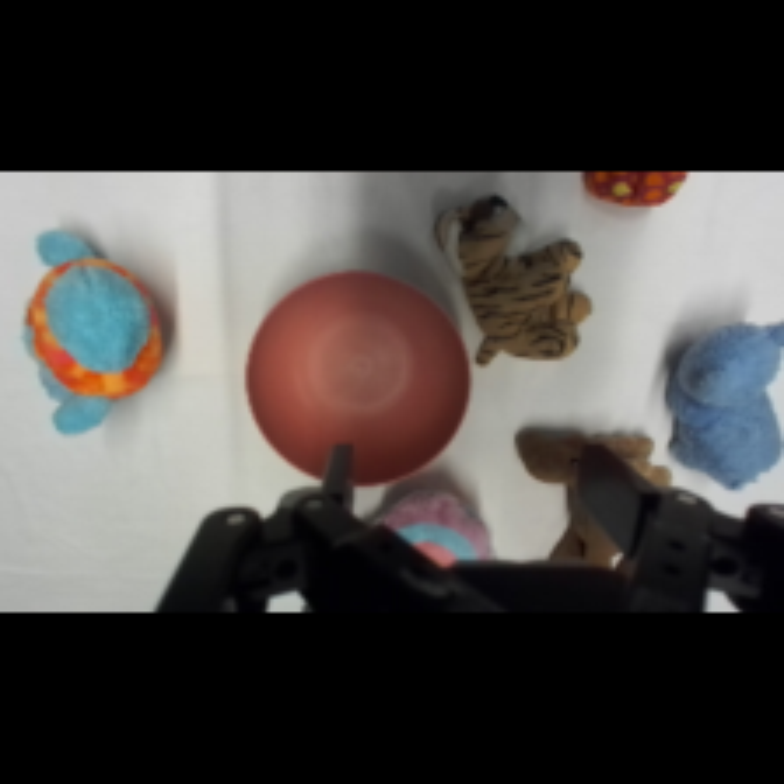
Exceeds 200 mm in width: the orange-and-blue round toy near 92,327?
No

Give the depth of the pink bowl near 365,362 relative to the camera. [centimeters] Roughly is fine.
39 cm

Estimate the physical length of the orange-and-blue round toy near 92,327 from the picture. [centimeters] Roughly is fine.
13 cm

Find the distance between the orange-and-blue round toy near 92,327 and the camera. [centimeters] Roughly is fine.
29 cm

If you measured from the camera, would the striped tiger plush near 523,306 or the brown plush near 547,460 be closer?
The striped tiger plush

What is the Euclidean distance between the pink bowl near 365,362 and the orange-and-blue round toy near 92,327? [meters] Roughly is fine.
0.20 m

